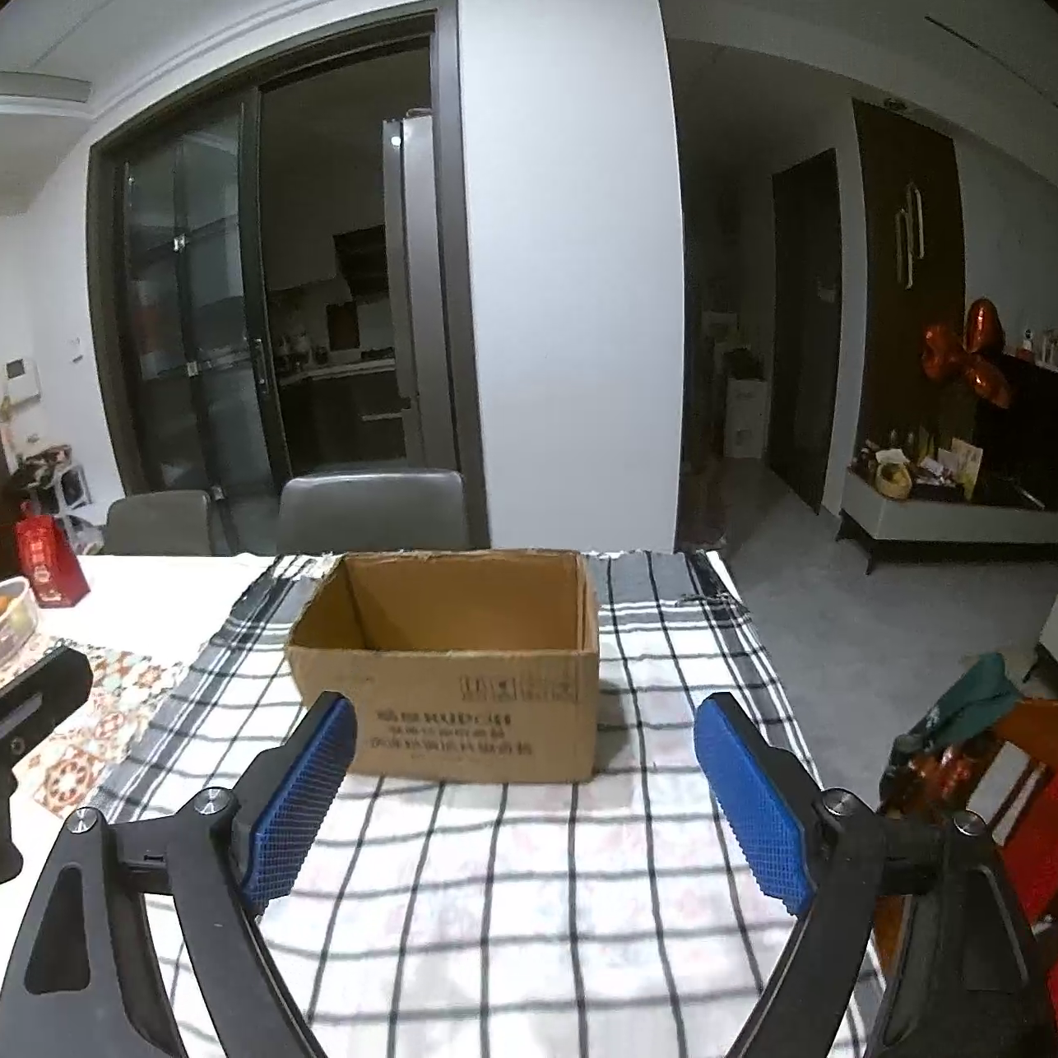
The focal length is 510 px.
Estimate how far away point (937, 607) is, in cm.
169.8
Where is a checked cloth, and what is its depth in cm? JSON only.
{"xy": [519, 878], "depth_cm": 32.9}
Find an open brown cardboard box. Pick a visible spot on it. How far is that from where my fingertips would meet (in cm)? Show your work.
Where the fingertips would meet: pixel (530, 694), depth ≈ 12.9 cm
Open brown cardboard box: pixel (453, 697), depth ≈ 35.5 cm
Ahead = object depth - fingertip depth = 35.5 - 12.9 = 22.6 cm
Right of the fingertips ≈ -5.3 cm
Down from the fingertips ≈ 6.6 cm
Distance = √(ahead² + right² + down²) = √(22.6² + (-5.3)² + 6.6²) = 24.1 cm
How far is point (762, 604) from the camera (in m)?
1.872
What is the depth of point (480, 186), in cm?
113.6
